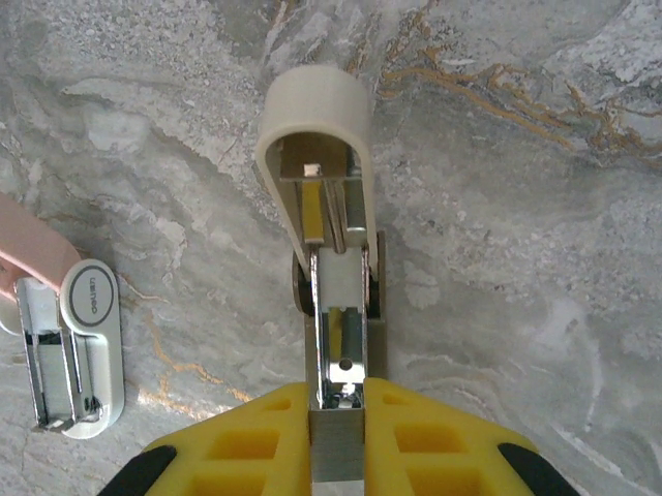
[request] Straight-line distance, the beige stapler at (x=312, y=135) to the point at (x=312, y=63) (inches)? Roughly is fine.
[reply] 3 in
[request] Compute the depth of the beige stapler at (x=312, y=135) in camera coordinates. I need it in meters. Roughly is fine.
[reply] 0.07 m
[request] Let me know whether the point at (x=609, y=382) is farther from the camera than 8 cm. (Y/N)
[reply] Y
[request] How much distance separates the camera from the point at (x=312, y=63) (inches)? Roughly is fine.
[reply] 5 in
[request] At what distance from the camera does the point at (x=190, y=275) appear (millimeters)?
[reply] 148 mm
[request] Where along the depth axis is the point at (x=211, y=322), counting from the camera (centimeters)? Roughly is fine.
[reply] 15 cm
